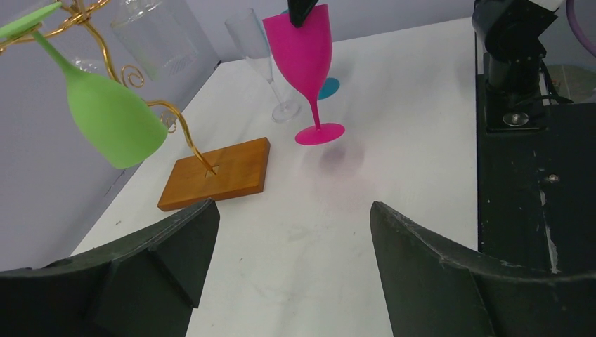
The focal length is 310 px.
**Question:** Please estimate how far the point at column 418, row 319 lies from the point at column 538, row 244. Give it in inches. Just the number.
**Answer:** 12.7

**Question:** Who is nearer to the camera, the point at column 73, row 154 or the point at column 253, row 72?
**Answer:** point at column 73, row 154

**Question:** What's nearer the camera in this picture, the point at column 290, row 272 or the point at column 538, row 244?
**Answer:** point at column 538, row 244

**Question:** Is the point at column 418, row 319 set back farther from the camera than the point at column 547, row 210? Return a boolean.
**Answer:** false

